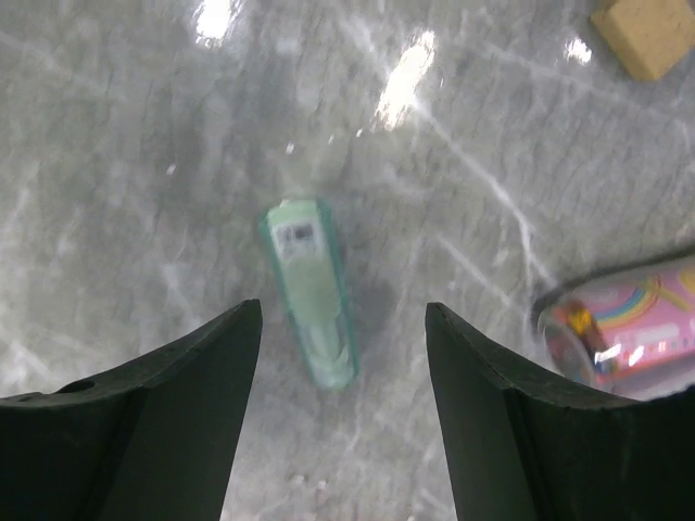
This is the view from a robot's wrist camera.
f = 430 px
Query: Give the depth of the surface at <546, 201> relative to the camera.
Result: Roughly 17.8 centimetres
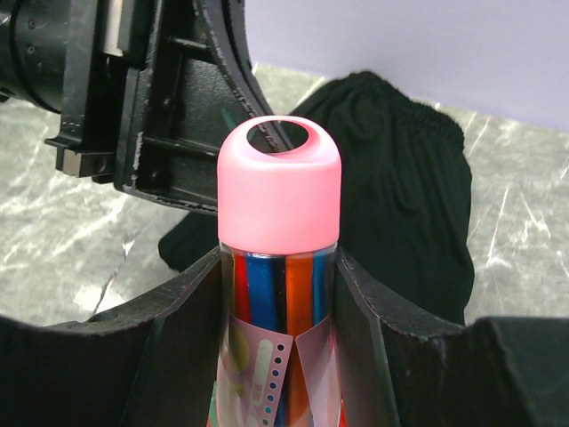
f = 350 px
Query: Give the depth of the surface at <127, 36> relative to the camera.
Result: Roughly 12.1 centimetres
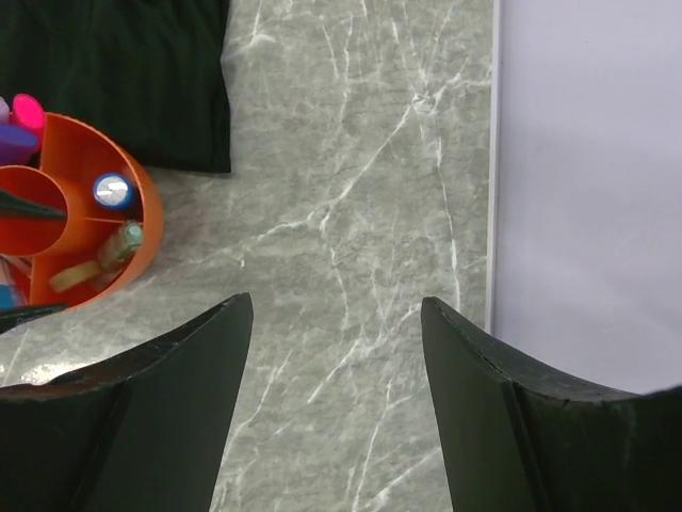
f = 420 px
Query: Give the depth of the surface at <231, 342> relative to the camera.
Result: Roughly 12.7 centimetres
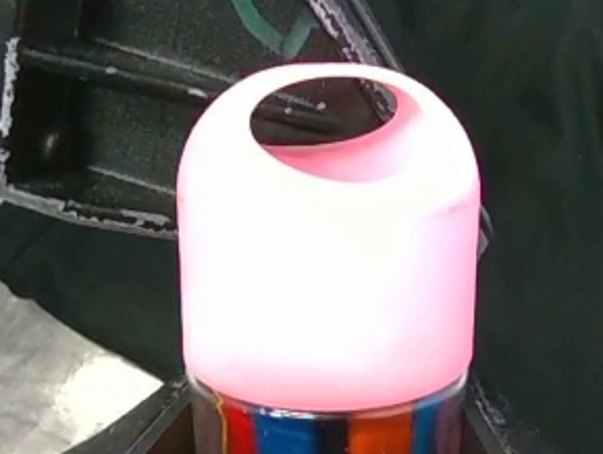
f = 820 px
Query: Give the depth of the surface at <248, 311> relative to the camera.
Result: Roughly 10.3 centimetres
